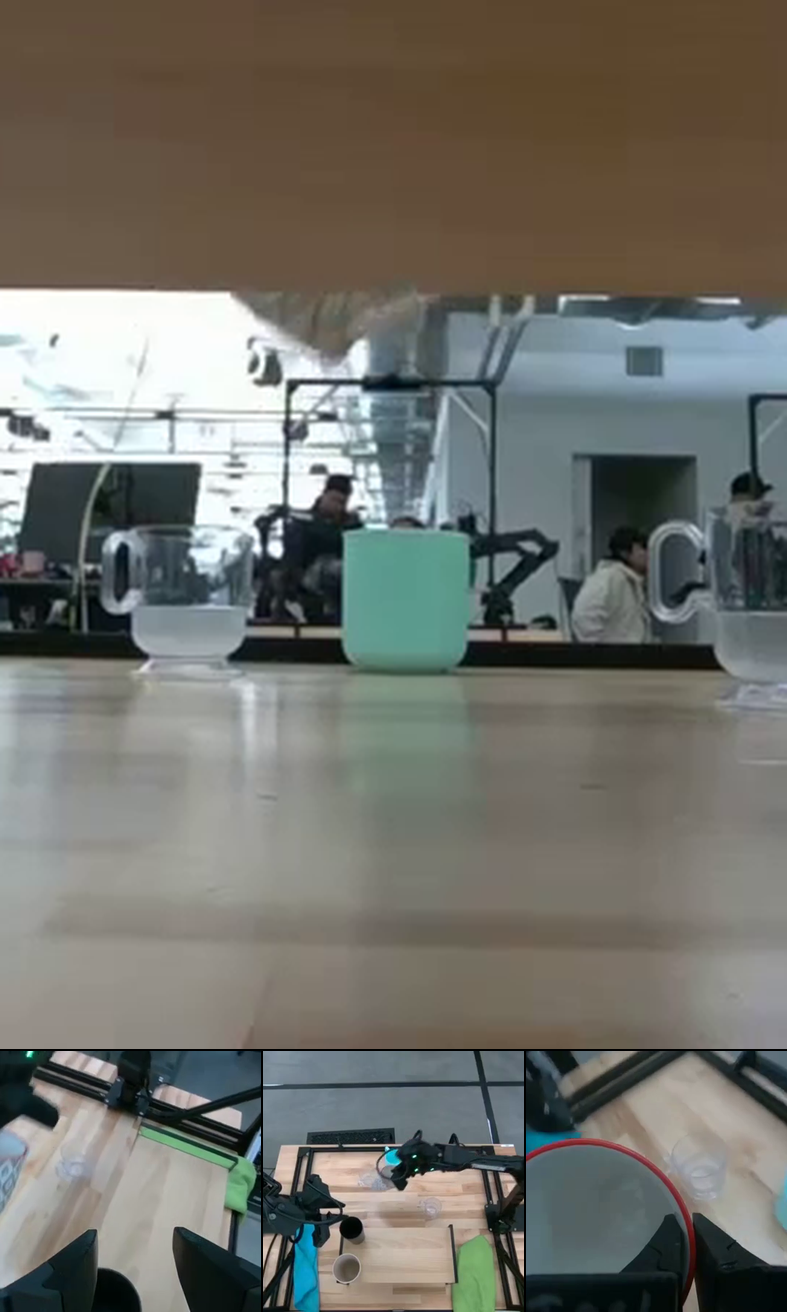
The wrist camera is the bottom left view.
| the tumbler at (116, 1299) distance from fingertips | 196 millimeters |
